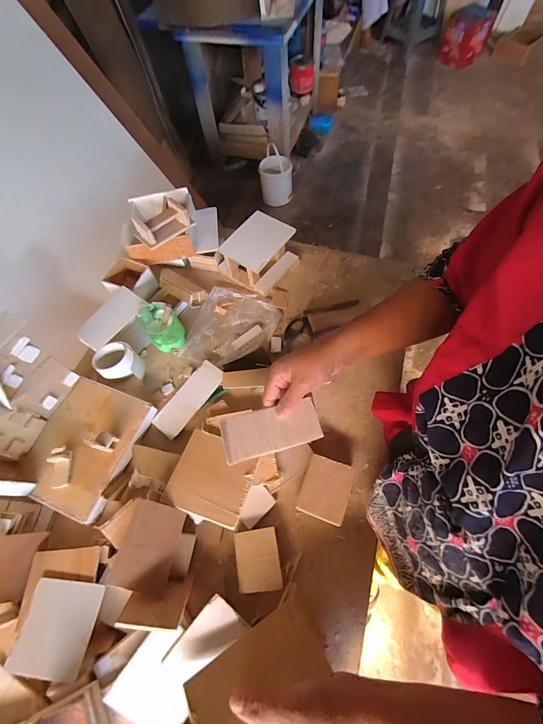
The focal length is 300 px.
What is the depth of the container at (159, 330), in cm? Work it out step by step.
Opposite edges: (147, 303), (178, 350)
Real span ≈ 9.5 cm
Apparent span = √((178 − 147)² + (350 − 303)²) = 56 px
Depth = focal length × real span / apparent span = 300 × 9.5 / 56 = 50.9 cm
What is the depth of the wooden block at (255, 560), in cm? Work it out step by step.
Opposite edges: (252, 529), (262, 593)
Real span ≈ 7.9 cm
Apparent span = √((262 − 252)² + (593 − 529)²) = 65 px
Depth = focal length × real span / apparent span = 300 × 7.9 / 65 = 36.5 cm
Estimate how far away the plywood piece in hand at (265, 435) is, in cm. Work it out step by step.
Opposite edges: (223, 442), (317, 416)
Real span ≈ 12.7 cm
Apparent span = √((317 − 223)² + (442 − 416)²) = 98 px
Depth = focal length × real span / apparent span = 300 × 12.7 / 98 = 38.9 cm
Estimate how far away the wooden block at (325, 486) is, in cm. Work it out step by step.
Opposite edges: (336, 461), (317, 519)
Real span ≈ 8.1 cm
Apparent span = √((336 − 317)² + (519 − 461)²) = 61 px
Depth = focal length × real span / apparent span = 300 × 8.1 / 61 = 39.8 cm
